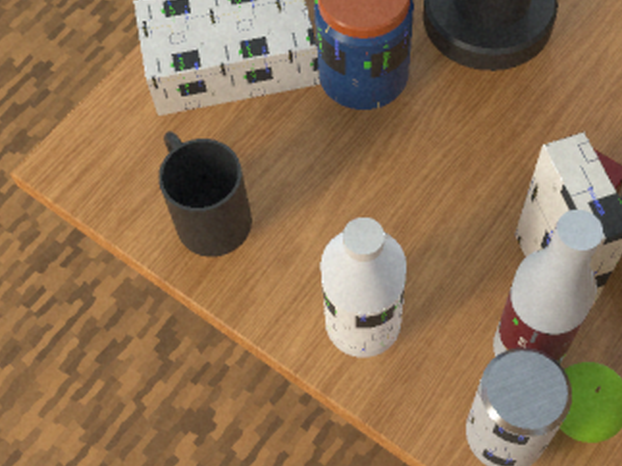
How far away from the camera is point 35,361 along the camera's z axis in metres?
1.85

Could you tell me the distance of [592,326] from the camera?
0.87 metres

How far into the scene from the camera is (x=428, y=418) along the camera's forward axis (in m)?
0.84

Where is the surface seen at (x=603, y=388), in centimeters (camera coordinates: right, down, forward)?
(22.9, 12.1, 78.9)

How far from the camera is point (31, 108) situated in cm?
209.3

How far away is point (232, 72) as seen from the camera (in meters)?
0.95

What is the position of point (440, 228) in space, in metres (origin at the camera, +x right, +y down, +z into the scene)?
(0.118, -0.004, 0.921)

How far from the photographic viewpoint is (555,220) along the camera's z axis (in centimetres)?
79.6

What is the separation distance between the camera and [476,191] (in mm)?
936

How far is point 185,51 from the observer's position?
0.94 metres

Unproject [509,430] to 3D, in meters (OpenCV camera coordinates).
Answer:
(0.141, 0.140, 0.718)

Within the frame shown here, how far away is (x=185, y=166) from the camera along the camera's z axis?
0.89 metres
